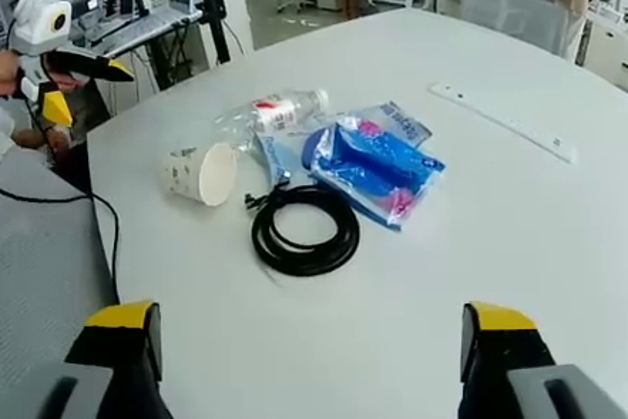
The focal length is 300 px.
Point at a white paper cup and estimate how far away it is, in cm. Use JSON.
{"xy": [198, 174], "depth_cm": 31.2}
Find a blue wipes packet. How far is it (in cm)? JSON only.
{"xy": [360, 158], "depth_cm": 33.7}
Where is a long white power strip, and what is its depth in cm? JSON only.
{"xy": [467, 99], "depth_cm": 47.0}
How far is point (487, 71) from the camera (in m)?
0.553
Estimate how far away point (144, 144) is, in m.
0.474
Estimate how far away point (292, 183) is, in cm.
35.3
